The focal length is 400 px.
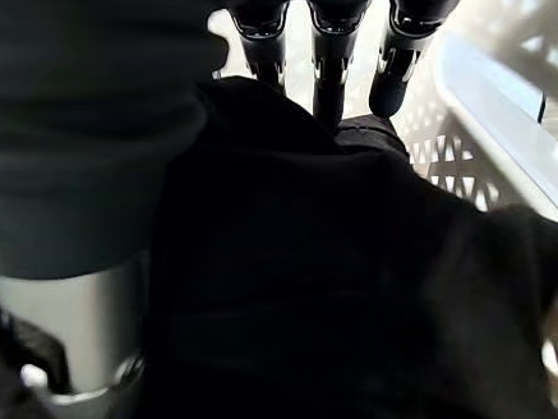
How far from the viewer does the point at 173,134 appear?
54 mm

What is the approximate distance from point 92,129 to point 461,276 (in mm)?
75

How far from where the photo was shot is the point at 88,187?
4.9cm

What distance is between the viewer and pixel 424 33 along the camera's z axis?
0.137 m

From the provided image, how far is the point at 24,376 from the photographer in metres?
0.060

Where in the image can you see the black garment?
[326, 304]

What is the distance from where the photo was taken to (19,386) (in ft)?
0.227

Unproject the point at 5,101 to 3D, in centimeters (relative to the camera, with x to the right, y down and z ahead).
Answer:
(-2.7, -1.1, 4.2)

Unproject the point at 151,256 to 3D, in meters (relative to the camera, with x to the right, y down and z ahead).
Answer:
(-0.020, 0.007, 0.064)

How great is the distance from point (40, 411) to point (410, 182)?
0.082 m

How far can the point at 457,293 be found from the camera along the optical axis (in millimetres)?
84

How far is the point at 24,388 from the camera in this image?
0.069 metres

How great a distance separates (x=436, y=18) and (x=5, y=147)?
0.382 ft

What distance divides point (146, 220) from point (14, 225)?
1.5 cm

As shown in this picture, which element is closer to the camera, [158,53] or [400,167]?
[158,53]

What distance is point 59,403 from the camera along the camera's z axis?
61mm

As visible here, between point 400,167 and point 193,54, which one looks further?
point 400,167

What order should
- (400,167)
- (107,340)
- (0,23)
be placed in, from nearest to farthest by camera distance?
(0,23) → (107,340) → (400,167)
